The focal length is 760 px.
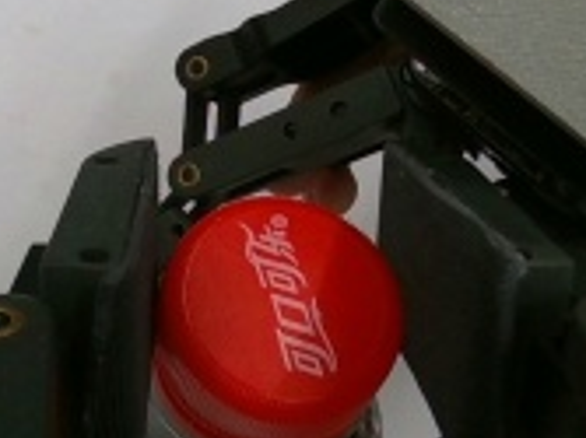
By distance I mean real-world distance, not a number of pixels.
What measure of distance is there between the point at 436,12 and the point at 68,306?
0.06 metres

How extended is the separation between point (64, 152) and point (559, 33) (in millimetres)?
237

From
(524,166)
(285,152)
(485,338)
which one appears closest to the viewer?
(485,338)

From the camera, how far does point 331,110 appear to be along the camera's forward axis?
0.490 ft

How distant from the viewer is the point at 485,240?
8.4 centimetres

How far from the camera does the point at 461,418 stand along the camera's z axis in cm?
9.0

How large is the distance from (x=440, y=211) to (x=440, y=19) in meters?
0.02

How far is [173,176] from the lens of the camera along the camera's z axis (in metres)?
0.16

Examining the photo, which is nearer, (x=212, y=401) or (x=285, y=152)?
(x=212, y=401)

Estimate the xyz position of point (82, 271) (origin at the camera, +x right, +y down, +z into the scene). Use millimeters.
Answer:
(-22, 5, 76)

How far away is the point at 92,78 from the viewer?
315 mm

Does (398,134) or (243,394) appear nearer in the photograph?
(243,394)

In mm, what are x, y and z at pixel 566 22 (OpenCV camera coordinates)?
(31, -23, 90)

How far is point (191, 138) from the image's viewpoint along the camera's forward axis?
0.543 feet

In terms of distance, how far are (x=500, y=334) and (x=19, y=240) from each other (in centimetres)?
22.5

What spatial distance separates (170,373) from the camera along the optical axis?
0.09m

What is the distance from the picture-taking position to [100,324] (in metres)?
0.08

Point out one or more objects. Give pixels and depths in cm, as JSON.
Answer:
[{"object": "red cap", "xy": [278, 331], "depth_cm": 8.8}]
